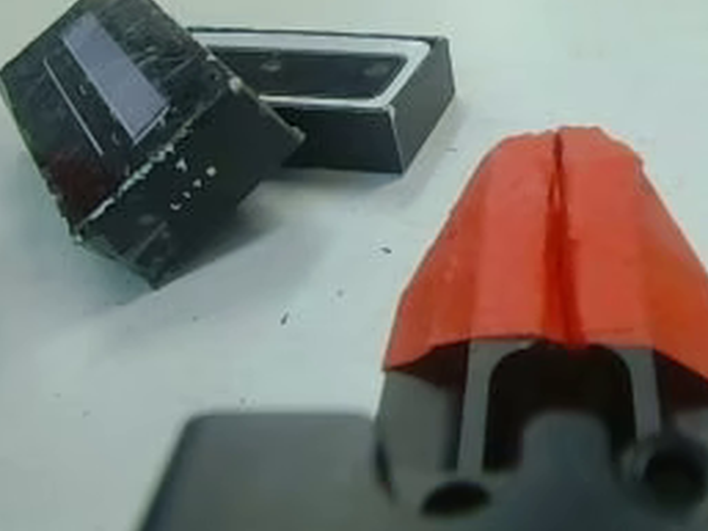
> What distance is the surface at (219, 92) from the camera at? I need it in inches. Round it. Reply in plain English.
Along the camera's viewing axis, the surface at (219, 92) is 8 in out.
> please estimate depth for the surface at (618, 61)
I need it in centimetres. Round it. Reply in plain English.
From the lens, the surface at (618, 61) is about 27 cm away.
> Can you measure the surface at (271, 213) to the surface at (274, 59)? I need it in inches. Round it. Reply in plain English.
Straight-line distance, the surface at (271, 213) to the surface at (274, 59): 2 in.
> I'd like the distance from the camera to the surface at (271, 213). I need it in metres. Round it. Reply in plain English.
From the viewpoint of this photo, the surface at (271, 213) is 0.24 m away.
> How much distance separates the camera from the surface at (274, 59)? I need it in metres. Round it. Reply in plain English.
The z-distance from the camera to the surface at (274, 59) is 0.27 m.
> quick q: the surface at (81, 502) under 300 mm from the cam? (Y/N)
Y
